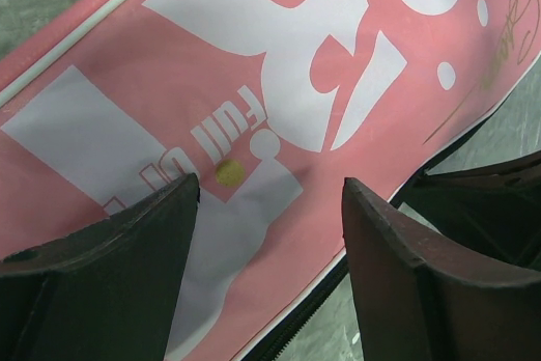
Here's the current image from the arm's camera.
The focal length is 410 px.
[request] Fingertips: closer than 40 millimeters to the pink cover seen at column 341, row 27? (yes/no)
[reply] no
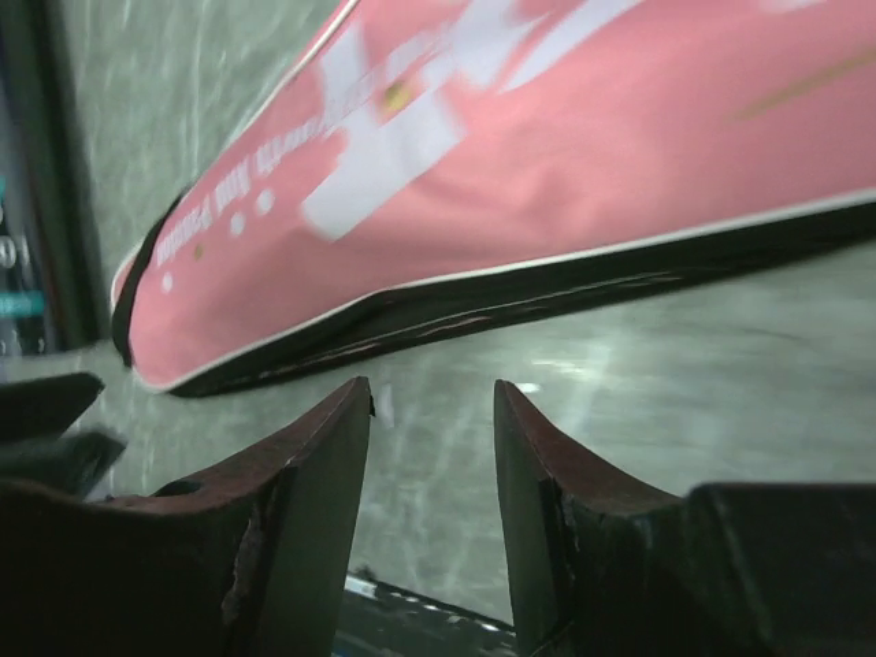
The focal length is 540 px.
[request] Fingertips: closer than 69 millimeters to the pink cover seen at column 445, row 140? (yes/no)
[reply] no
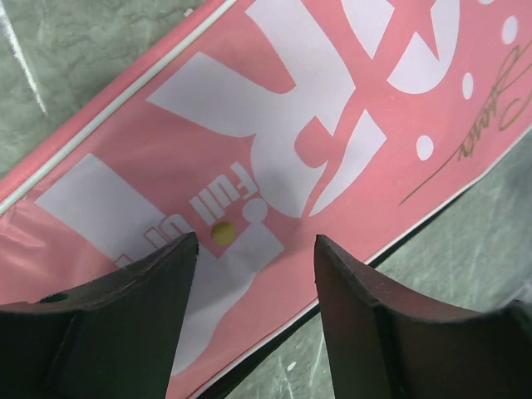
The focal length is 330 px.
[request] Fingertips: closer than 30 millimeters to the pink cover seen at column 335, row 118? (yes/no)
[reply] no
